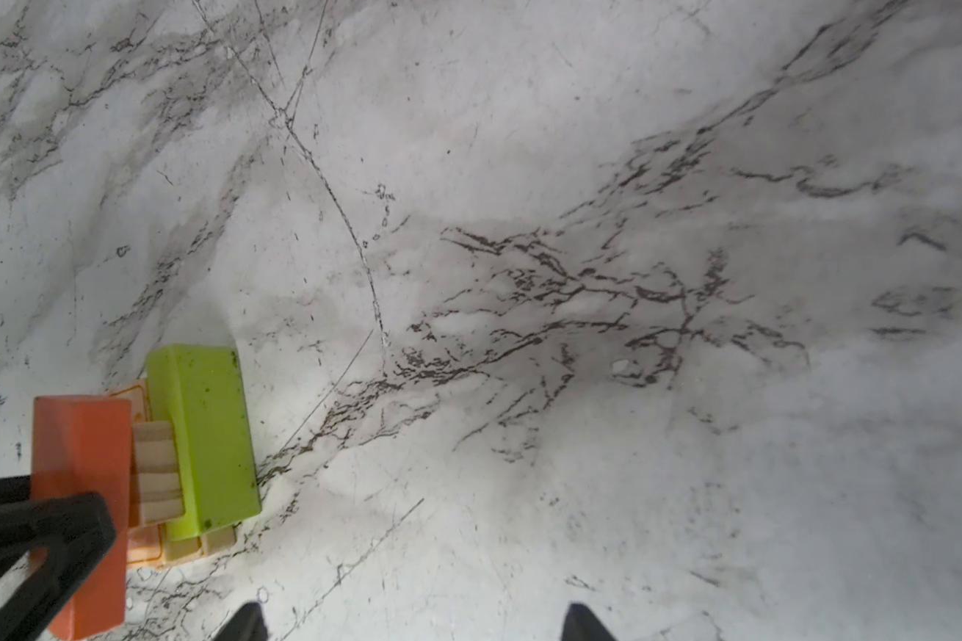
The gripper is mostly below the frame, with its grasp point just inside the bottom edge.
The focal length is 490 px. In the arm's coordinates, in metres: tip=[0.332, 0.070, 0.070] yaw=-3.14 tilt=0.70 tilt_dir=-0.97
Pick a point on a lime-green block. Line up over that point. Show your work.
Lime-green block: at (195, 374)
Going straight down, the gripper lands at: (495, 552)
Error right in the image ≈ -0.099 m
Error up in the image ≈ 0.051 m
Image right, in the arm's axes = (cos(yaw), sin(yaw)) = (cos(-3.14), sin(-3.14)) = (-1.000, -0.002)
Image up, in the arm's axes = (-sin(yaw), cos(yaw)) = (0.002, -1.000)
Move = error right × image right + error up × image up = -0.099 × (-1.000, -0.002) + 0.051 × (0.002, -1.000) = (0.099, -0.051) m
Goal = tip + move = (0.332, 0.070) + (0.099, -0.051) = (0.431, 0.019) m
Distance to move = √(0.099² + (-0.051)²) = 0.111 m
Already lined up (within 0.02 m)? 0.111 ≥ 0.02, so no
